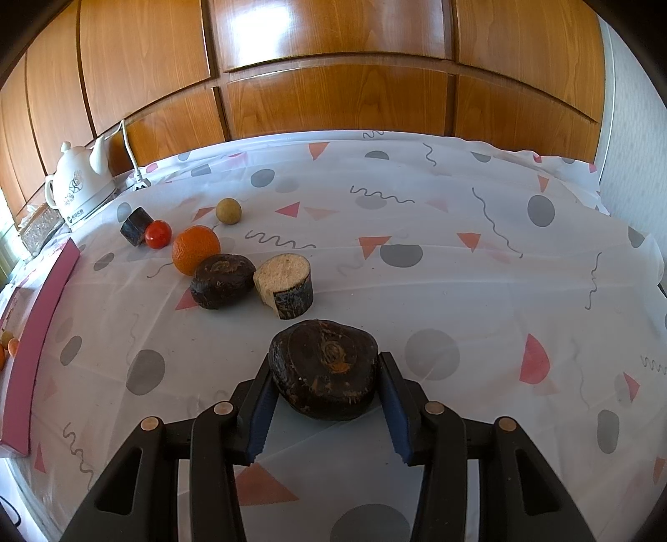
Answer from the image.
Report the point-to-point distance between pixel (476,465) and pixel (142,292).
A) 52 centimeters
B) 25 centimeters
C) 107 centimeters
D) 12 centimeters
B) 25 centimeters

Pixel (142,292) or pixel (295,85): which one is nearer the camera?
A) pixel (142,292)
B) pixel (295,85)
A) pixel (142,292)

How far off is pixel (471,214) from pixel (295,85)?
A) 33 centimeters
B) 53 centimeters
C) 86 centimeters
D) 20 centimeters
A) 33 centimeters

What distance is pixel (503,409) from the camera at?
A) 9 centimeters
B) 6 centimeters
A) 9 centimeters

